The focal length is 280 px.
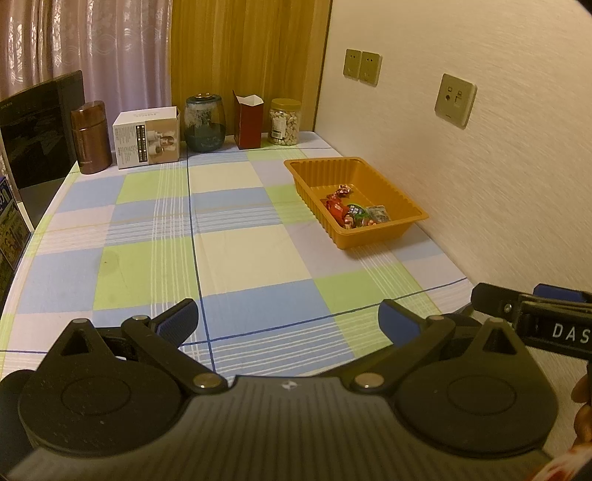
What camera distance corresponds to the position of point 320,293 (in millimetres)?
412

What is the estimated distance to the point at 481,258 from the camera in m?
0.424

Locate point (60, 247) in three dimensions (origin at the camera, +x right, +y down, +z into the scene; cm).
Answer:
(-45.1, 2.7, 41.3)

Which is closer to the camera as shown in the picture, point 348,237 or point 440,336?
point 440,336

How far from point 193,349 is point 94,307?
178mm

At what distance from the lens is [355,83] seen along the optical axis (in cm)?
69.7

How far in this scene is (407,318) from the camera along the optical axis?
0.356 ft

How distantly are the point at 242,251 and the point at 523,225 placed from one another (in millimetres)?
486

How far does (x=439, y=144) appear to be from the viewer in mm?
482

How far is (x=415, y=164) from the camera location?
1.833 ft

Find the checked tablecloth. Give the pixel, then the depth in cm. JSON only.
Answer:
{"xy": [237, 222], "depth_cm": 53.0}

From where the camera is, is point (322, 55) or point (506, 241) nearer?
point (506, 241)

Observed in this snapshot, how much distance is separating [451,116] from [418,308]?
36.1cm

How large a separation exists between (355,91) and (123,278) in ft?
2.420

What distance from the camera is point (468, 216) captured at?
44.4cm

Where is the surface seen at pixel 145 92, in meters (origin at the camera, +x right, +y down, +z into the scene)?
(-0.826, -0.825, 1.308)

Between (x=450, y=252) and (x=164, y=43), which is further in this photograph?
(x=164, y=43)

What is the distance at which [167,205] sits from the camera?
1.824 ft
